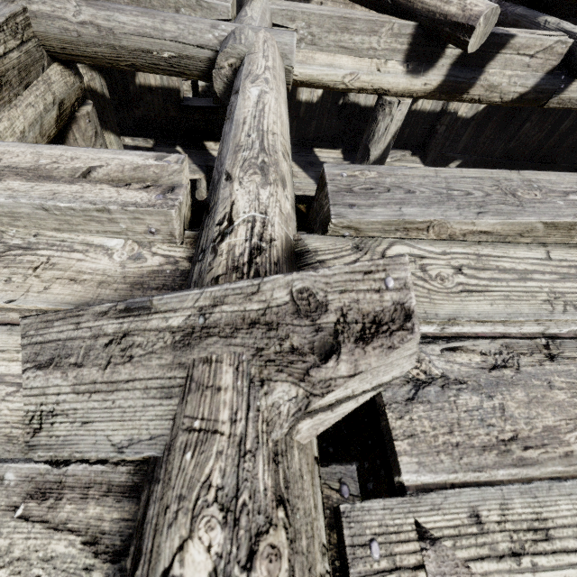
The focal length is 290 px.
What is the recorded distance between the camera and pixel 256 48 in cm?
215

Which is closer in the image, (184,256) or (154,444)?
(154,444)

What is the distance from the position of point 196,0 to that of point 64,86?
190 cm

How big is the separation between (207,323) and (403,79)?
16.4 ft

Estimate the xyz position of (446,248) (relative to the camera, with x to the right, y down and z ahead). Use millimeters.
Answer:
(645, -164, 1176)

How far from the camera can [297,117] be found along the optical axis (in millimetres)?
7039

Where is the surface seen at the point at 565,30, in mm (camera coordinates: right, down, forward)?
(4118, -3837, 4285)

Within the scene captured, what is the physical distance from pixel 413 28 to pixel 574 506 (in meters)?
5.10

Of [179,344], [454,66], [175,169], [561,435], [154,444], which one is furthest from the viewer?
[454,66]

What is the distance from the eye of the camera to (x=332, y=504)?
2.28 ft

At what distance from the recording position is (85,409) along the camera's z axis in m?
0.73

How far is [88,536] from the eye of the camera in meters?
0.62

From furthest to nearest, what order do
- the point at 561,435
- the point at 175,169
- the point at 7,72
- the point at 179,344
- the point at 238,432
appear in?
the point at 7,72 → the point at 175,169 → the point at 561,435 → the point at 179,344 → the point at 238,432

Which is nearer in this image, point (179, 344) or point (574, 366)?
point (179, 344)

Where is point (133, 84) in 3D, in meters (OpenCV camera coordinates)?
(-3.39, -4.48, 6.32)

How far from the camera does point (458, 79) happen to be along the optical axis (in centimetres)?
421

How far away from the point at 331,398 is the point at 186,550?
0.36 m

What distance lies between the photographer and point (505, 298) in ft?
3.42

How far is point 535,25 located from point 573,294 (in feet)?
20.9

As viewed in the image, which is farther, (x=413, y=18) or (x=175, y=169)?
(x=413, y=18)

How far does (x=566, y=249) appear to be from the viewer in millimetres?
1276

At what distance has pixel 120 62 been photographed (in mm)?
2590

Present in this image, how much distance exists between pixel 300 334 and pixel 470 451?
0.54 metres
